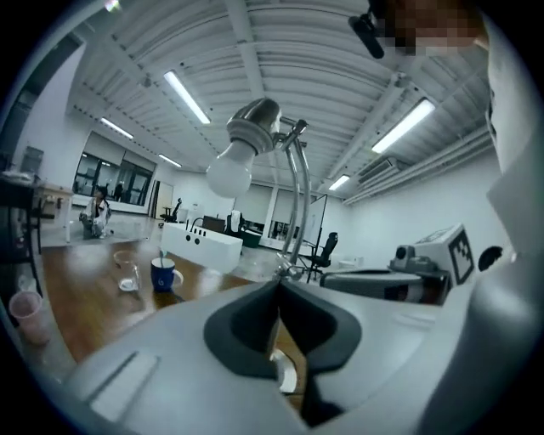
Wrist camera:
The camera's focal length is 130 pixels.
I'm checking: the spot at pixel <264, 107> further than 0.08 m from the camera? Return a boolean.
True
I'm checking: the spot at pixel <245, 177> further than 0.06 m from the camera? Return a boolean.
True
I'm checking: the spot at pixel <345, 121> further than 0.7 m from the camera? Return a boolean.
True
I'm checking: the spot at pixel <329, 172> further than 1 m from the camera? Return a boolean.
True
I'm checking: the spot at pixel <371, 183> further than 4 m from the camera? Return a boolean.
False
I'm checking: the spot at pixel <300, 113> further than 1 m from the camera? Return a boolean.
True
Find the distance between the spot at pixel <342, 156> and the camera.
The camera is 2.30 m from the spot at pixel <342, 156>.
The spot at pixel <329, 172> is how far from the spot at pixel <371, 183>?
I'd say 1.16 m.
